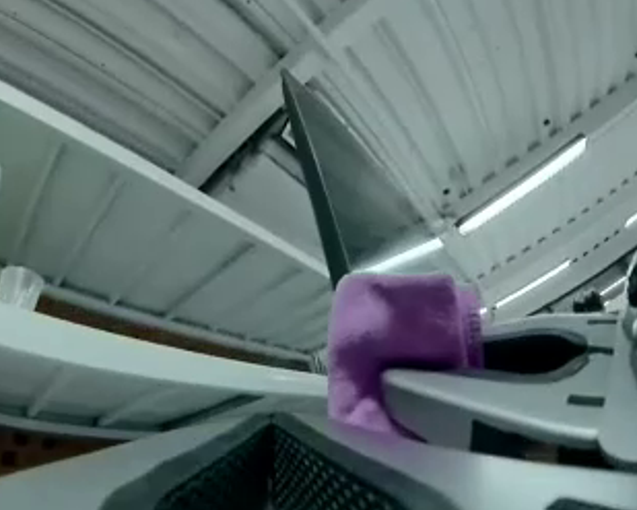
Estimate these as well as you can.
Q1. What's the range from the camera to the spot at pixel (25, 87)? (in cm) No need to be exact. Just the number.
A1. 100

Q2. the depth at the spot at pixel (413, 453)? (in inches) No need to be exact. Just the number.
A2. 3

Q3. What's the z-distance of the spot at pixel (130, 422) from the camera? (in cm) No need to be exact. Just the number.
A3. 75

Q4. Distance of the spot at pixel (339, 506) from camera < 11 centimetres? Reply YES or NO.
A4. YES

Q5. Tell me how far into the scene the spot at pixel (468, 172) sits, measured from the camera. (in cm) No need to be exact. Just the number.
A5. 236

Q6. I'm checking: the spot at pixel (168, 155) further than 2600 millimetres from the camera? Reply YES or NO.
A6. NO

